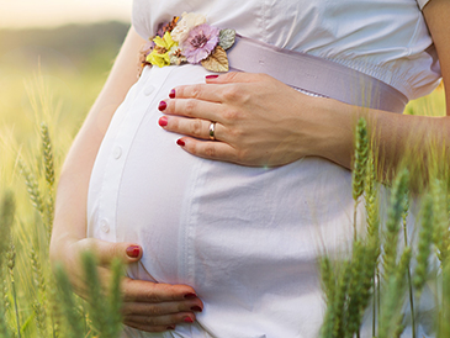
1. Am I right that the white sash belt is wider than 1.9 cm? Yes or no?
yes
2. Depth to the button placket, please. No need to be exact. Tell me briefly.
Roughly 76 cm.
